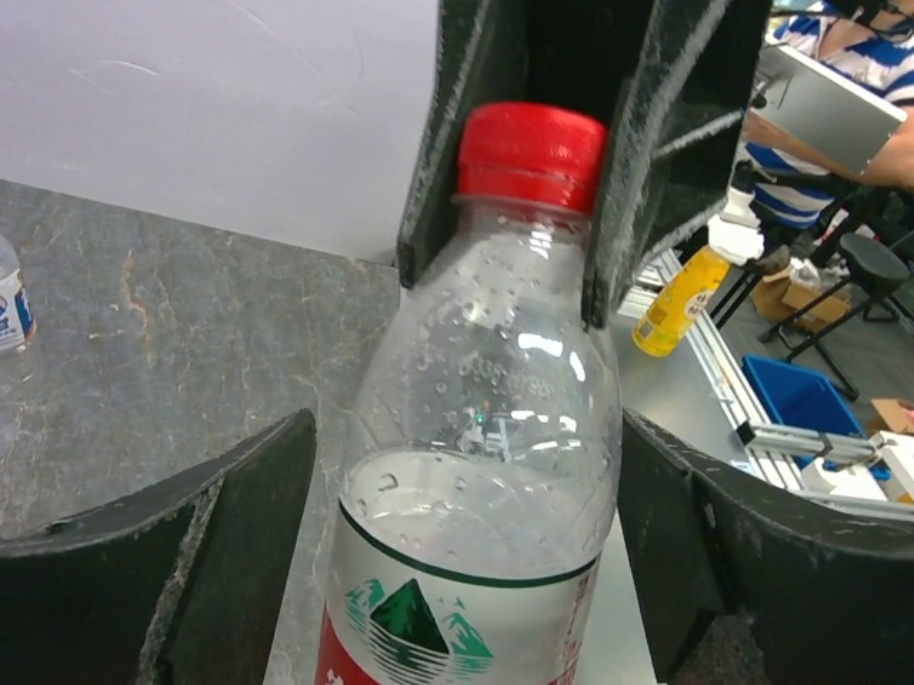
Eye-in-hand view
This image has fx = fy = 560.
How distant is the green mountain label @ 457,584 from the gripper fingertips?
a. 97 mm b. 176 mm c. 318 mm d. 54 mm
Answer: d
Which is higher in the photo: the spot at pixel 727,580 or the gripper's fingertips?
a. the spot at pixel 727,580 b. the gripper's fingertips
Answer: b
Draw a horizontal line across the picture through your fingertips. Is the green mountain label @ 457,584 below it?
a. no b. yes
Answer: b
